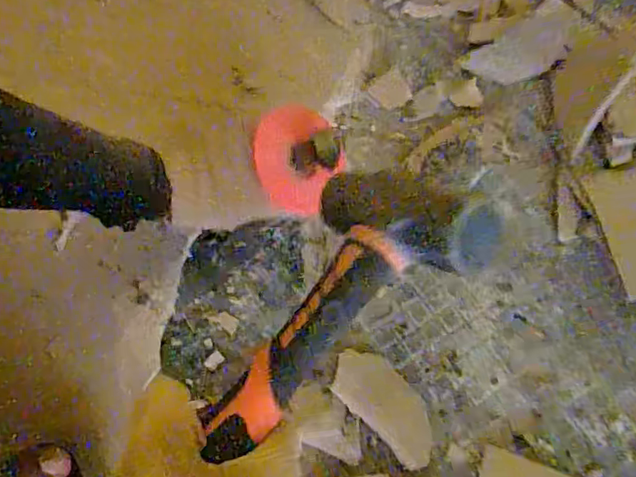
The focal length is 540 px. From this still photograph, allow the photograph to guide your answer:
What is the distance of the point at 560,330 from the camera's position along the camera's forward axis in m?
0.44

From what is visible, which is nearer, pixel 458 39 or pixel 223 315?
pixel 223 315

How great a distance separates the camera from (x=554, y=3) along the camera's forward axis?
20.70 inches

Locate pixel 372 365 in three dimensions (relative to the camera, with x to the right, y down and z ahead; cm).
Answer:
(4.2, 10.0, 42.8)

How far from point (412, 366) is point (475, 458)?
0.08 metres

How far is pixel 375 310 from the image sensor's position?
1.446 ft

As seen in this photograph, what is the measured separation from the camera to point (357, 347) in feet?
1.42

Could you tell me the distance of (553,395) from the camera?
425 mm

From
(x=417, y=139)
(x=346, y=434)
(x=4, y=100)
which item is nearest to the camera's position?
(x=4, y=100)

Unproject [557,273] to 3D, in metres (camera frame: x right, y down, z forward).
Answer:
(0.194, 0.028, 0.453)

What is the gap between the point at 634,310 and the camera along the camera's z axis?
0.45 metres

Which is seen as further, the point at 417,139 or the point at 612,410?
the point at 417,139

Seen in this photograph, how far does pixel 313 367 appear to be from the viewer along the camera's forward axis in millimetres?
421

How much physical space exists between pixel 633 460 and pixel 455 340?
5.77 inches

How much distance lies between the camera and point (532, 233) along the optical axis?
465 millimetres

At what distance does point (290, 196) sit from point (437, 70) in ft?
0.62

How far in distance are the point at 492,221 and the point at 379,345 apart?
0.477 feet

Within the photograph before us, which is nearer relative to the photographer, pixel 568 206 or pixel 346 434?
pixel 346 434

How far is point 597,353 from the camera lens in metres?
0.44

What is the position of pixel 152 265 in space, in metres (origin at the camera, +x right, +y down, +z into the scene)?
(-0.139, 0.023, 0.442)

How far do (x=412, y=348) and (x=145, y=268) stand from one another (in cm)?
22.8

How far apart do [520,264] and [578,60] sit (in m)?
0.20

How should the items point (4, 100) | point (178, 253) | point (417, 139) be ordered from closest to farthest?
point (4, 100) → point (178, 253) → point (417, 139)
